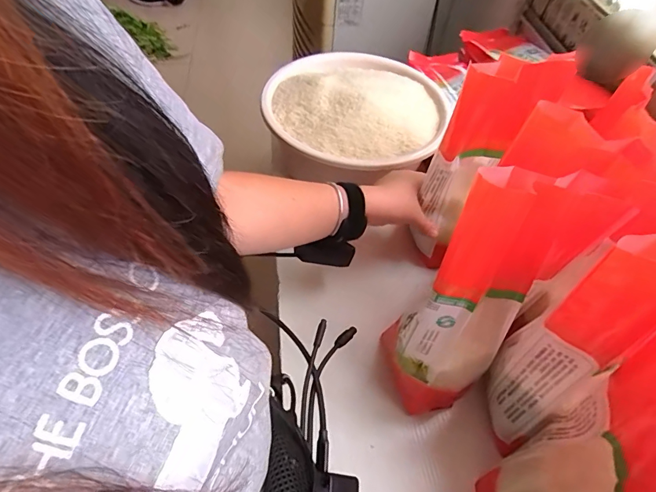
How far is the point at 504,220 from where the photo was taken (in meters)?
0.303

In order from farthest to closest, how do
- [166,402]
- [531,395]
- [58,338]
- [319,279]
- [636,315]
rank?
1. [319,279]
2. [531,395]
3. [636,315]
4. [166,402]
5. [58,338]

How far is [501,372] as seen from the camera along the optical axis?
0.416m

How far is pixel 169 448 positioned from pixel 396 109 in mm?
538

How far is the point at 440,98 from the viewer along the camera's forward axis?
62.9cm

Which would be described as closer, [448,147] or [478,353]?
[478,353]

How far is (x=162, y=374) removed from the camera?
0.166m

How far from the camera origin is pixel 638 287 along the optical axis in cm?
26.6

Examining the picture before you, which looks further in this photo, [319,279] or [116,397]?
[319,279]

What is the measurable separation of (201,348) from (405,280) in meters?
0.414

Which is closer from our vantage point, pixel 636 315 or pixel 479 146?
pixel 636 315

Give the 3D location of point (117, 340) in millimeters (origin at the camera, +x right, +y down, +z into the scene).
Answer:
(-78, 35, 154)

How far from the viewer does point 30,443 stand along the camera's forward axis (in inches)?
4.92

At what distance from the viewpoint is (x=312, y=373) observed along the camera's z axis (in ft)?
1.220

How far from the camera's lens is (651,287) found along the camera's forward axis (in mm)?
262

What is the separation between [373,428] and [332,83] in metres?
0.455

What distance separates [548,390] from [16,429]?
1.247 ft

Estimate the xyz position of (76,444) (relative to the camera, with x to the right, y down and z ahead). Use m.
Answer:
(-0.082, 0.065, 0.136)

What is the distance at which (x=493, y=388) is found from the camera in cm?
42.6

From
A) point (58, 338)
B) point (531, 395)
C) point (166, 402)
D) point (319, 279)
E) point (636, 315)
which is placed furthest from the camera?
point (319, 279)

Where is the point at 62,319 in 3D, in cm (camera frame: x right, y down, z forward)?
(-8.9, 2.5, 14.0)

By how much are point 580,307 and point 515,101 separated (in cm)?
21.3

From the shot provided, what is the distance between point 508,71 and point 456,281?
194mm
